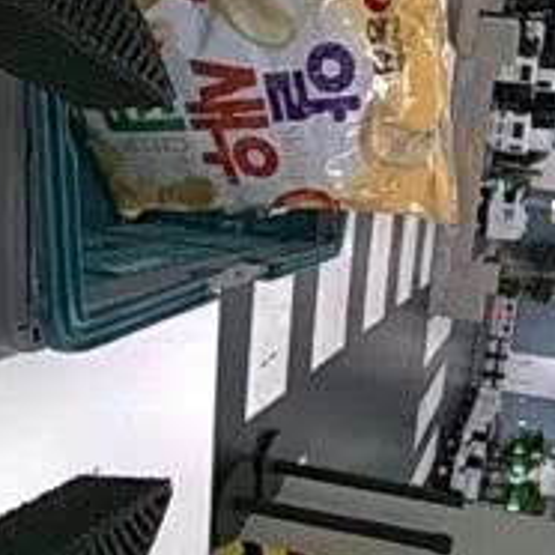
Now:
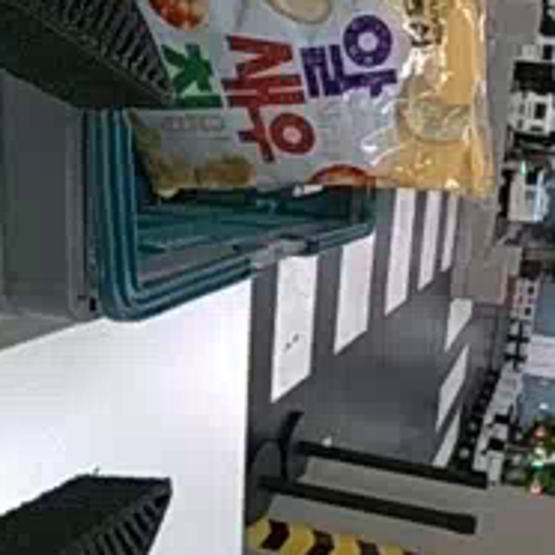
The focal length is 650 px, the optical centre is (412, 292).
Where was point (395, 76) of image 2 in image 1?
[358, 101]
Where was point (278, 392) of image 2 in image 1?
[253, 410]
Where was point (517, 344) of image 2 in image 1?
[496, 361]
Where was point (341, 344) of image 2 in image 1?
[318, 362]
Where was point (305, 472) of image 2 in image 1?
[281, 492]
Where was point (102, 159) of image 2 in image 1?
[47, 188]
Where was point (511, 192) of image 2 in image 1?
[490, 210]
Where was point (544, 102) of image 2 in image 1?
[522, 122]
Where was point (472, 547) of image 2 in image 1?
out of view
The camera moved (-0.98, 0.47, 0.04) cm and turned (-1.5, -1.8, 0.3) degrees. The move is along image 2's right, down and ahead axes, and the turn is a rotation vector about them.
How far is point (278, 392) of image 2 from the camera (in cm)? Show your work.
Match in image 1: (253, 410)
Lens distortion: small
Corrected for the turn = (253, 410) rotated by (1.5, 1.8, -0.3) degrees = (276, 392)
Shift in x = 276 − 278 = -2 px, too small to triangulate
Depth by eye ≈ 269.7 cm
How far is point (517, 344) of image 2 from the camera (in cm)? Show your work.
Match in image 1: (496, 361)
Lens distortion: small
Corrected for the turn = (496, 361) rotated by (1.5, 1.8, -0.3) degrees = (517, 344)
Shift in x = 517 − 517 = 0 px, too small to triangulate
Depth by eye ≈ 1328.0 cm
